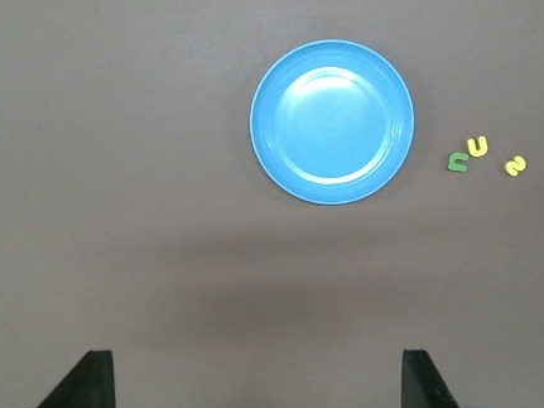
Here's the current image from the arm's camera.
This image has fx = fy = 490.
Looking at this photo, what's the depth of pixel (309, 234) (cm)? Maybe 63.2 cm.
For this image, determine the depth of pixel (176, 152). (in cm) Somewhere near 61.5 cm.
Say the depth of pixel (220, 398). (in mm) 677 mm from the camera.
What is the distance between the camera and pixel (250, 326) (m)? Maybe 0.657 m.
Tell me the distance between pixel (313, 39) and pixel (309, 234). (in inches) Somewhere around 9.6 in.
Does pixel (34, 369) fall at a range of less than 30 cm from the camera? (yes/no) No
